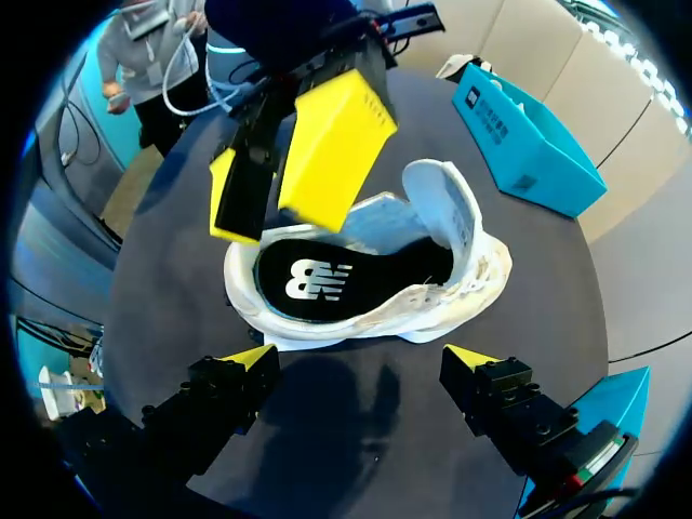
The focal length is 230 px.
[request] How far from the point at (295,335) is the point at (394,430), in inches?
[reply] Somewhere around 6.0 inches.
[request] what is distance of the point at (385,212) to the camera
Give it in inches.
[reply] 6.4 inches, roughly.
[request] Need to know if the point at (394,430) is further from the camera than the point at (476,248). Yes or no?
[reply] yes
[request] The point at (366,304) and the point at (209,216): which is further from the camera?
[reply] That would be the point at (209,216).
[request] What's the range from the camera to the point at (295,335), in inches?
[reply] 5.5 inches from the camera.
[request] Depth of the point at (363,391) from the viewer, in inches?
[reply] I'd say 7.9 inches.
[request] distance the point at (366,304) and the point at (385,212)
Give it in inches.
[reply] About 2.8 inches apart.
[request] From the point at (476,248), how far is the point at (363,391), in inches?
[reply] About 7.0 inches.
